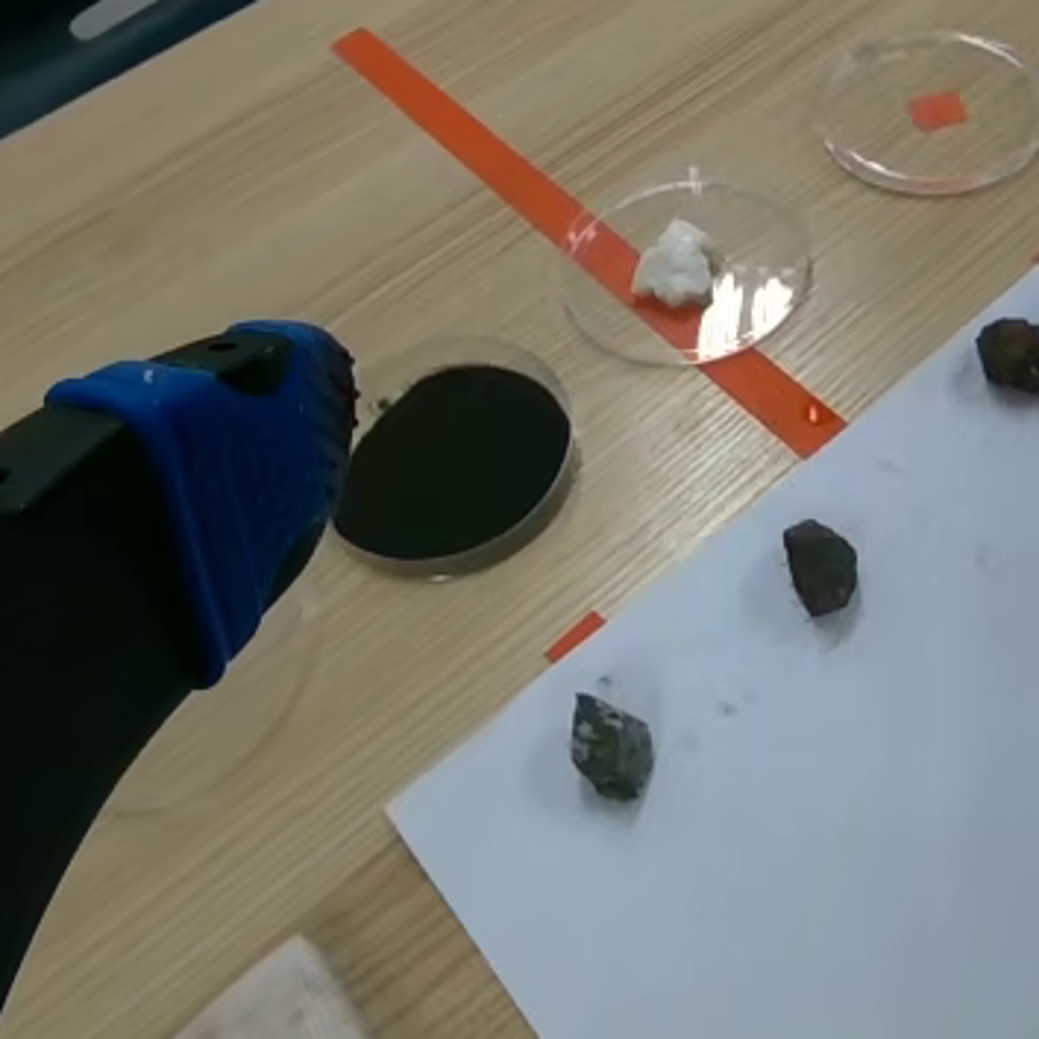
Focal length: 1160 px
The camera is 32 cm above the tabletop.
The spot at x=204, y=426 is 24 cm above the tabletop.
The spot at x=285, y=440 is 23 cm above the tabletop.
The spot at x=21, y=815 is 25 cm above the tabletop.
